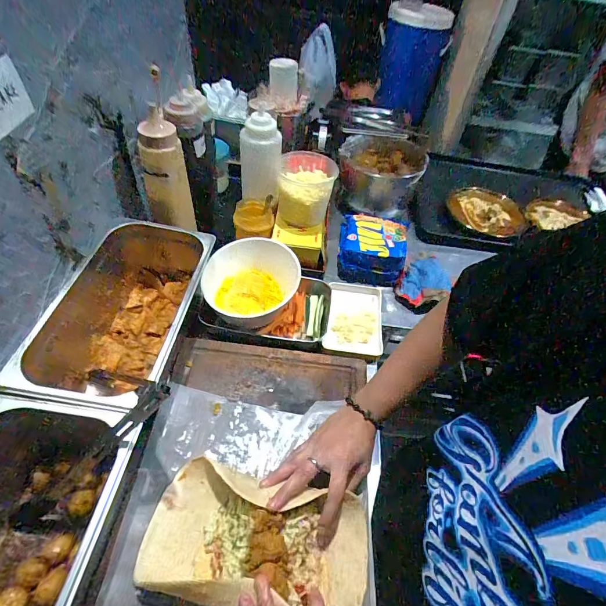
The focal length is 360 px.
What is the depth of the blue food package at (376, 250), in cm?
79.2
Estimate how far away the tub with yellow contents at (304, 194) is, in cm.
71.4
